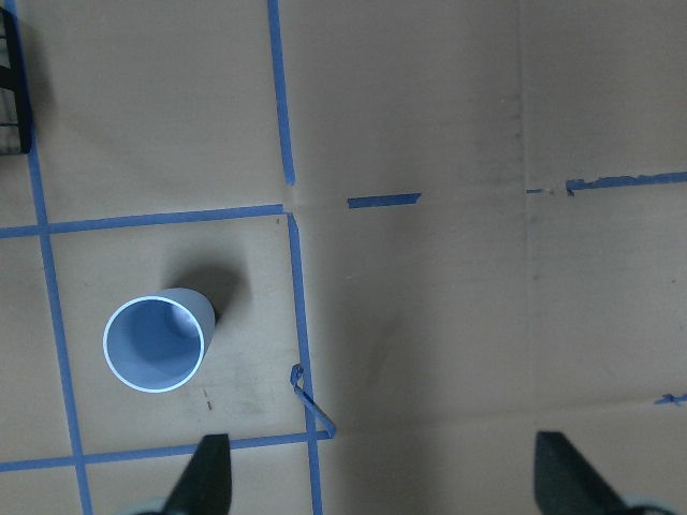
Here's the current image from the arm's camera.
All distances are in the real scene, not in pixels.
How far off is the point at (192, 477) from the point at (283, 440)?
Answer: 42.7 centimeters
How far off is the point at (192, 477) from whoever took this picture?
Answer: 11.9 centimeters
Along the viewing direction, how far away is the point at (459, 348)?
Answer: 52.0 centimeters
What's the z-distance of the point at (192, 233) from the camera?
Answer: 48.9 centimeters
